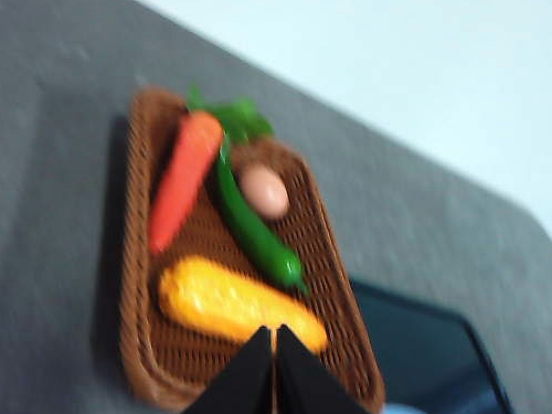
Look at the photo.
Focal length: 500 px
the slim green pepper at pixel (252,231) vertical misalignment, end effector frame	down: 9.4 centimetres
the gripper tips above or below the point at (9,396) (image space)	above
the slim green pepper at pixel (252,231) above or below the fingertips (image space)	above
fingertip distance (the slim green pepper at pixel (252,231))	31.9 centimetres
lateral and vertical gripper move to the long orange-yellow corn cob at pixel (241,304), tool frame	left: 2.4 centimetres and down: 10.8 centimetres
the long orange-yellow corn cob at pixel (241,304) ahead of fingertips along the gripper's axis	20.1 centimetres
